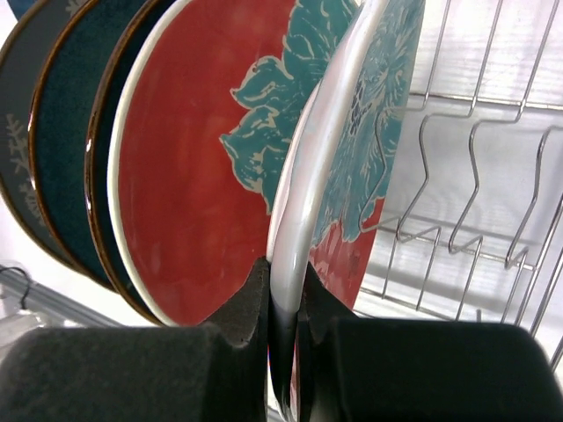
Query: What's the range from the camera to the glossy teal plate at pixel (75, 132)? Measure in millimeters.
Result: 160 mm
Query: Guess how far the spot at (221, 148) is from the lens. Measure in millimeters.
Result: 179 mm
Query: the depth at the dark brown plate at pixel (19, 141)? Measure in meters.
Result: 0.174 m
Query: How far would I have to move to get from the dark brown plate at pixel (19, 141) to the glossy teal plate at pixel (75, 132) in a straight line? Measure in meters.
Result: 0.040 m
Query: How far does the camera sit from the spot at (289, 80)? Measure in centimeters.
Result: 20.2 cm
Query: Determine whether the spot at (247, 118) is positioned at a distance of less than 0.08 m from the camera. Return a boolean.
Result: false
